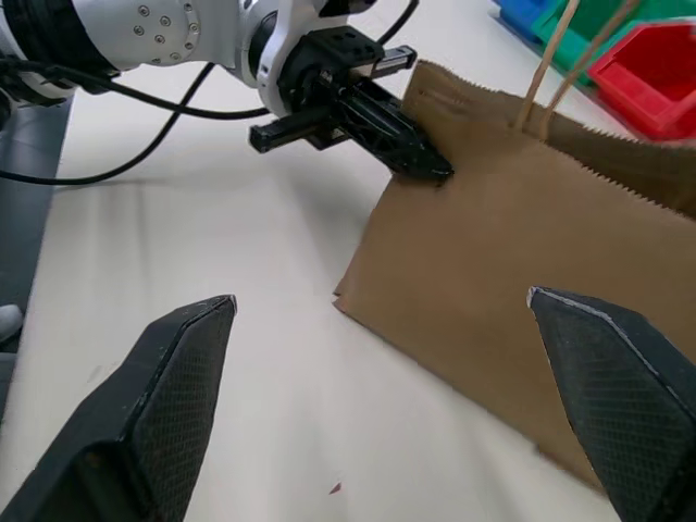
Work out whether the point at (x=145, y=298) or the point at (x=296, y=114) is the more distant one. The point at (x=145, y=298) sits farther back.
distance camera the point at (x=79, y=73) Approximately 24.3 centimeters.
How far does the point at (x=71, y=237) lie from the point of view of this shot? Its depth is about 29.7 centimeters.
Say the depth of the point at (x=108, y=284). 27.7 centimeters.
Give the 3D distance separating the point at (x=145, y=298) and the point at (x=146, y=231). Around 5.7 centimeters, point to point.
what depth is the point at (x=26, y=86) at The depth is 24.7 centimeters.
